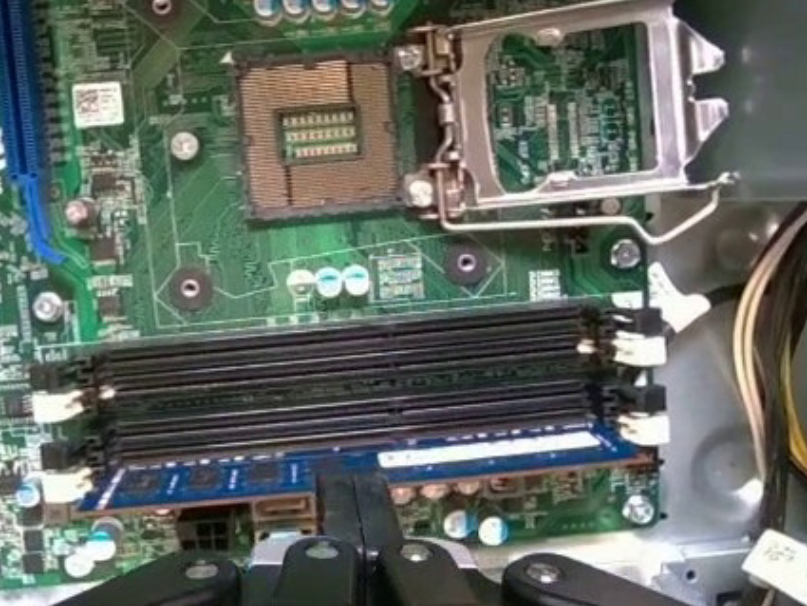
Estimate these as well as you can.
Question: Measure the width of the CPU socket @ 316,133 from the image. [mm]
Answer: I'd estimate 40 mm.

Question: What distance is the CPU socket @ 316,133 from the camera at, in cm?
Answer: Its depth is about 20.0 cm.

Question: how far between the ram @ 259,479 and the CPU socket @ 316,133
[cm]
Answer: About 9.0 cm.

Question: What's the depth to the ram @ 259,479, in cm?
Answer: That's 18.5 cm.

